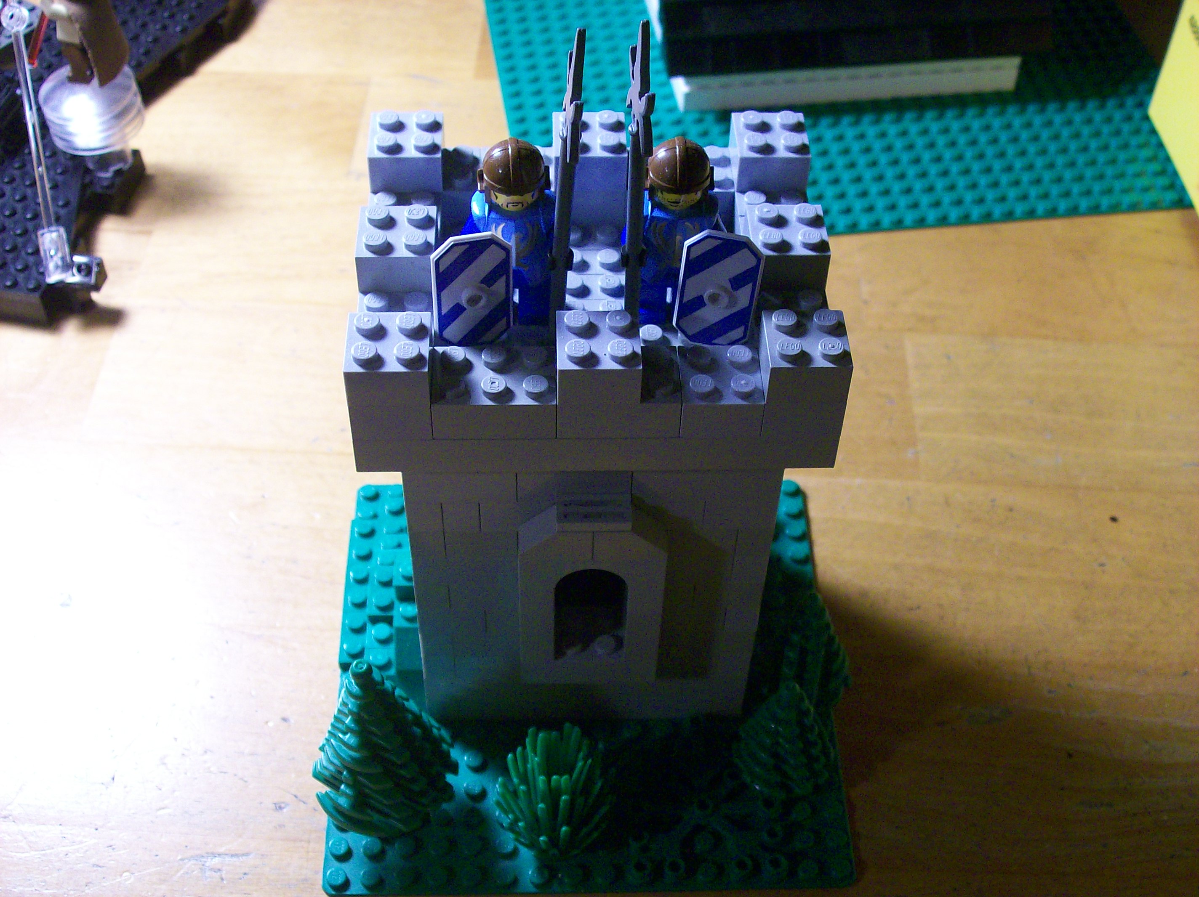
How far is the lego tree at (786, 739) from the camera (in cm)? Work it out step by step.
Opposite edges: (784, 682), (784, 798)
True span ≈ 2.8 cm
Span in the image = 798 − 682 = 116 px
Focal length ≈ 1560 px
Distance from the camera = focal length × true span / span in the image = 1560 × 2.8 / 116 = 37.7 cm
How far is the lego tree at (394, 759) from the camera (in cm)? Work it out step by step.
Opposite edges: (341, 692), (452, 795)
True span ≈ 3.5 cm
Span in the image = √((452 − 341)² + (795 − 692)²) = 151 px
Distance from the camera = focal length × true span / span in the image = 1560 × 3.5 / 151 = 36.2 cm
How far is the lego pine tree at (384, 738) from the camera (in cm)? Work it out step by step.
Opposite edges: (341, 694), (452, 797)
True span ≈ 3.5 cm
Span in the image = √((452 − 341)² + (797 − 694)²) = 151 px
Distance from the camera = focal length × true span / span in the image = 1560 × 3.5 / 151 = 36.2 cm
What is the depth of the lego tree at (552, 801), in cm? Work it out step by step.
Opposite edges: (552, 730), (552, 862)
True span ≈ 3.1 cm
Span in the image = 862 − 730 = 132 px
Distance from the camera = focal length × true span / span in the image = 1560 × 3.1 / 132 = 36.6 cm
